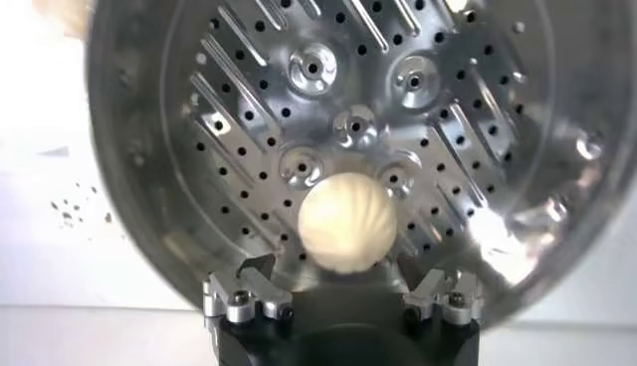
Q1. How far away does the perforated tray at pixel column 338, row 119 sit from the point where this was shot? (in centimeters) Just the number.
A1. 23.8

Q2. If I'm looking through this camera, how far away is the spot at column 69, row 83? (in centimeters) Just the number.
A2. 36.4

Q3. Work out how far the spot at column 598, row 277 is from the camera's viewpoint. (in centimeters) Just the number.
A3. 47.4

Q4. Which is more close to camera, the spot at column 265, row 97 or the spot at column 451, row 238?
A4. spot at column 265, row 97

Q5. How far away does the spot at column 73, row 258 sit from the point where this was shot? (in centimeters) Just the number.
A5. 45.6

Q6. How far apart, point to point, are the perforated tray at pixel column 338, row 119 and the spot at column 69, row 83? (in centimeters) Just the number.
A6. 33.0

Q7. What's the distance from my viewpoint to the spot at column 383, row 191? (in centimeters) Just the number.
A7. 23.8

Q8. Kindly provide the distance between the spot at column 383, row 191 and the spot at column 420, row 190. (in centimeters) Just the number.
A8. 3.9

